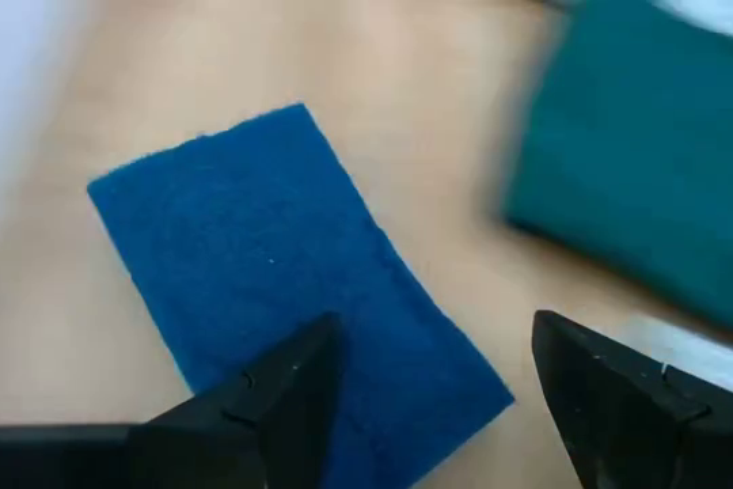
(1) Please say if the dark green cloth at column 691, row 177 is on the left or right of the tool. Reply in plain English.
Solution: For alignment with the dark green cloth at column 691, row 177, the direction of travel is right.
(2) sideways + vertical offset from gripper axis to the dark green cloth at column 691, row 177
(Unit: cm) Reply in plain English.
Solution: To line the gripper up with the dark green cloth at column 691, row 177 in its own frame, it should move 9.6 cm to the right and 2.6 cm up.
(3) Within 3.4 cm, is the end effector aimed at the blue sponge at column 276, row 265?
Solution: No.
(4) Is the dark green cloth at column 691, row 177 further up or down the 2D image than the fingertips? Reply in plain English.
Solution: The dark green cloth at column 691, row 177 is further up in the 2D image.
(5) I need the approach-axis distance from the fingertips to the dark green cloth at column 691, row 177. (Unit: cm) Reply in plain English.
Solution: The gripper's remaining advance to be level with the dark green cloth at column 691, row 177 is 6.0 cm.
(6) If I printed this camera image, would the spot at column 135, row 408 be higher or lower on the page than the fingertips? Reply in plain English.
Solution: The spot at column 135, row 408 is lower in the camera image.
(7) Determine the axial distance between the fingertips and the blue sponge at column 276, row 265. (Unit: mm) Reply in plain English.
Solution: Projected onto the approach axis, the distance from the fingertips to the blue sponge at column 276, row 265 comes to 19 mm.
